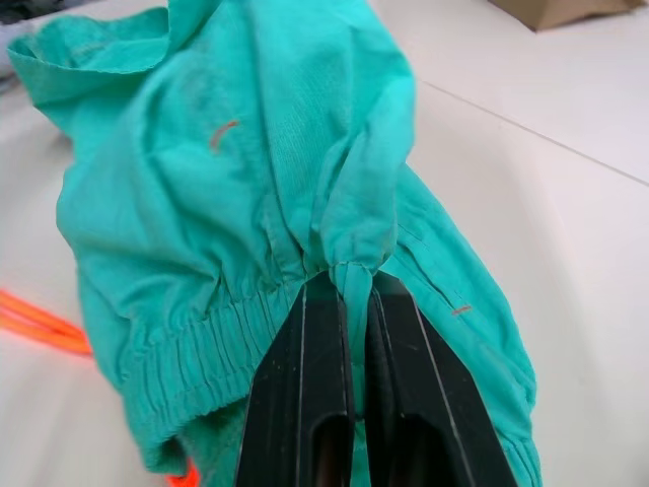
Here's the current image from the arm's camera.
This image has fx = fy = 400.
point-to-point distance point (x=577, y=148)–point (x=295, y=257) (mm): 226
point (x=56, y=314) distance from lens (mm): 206
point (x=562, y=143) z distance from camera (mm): 252
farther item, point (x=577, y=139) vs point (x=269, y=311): point (x=577, y=139)
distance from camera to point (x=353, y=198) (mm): 95
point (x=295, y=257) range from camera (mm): 107
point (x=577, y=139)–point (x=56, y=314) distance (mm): 323
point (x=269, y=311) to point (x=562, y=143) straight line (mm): 236
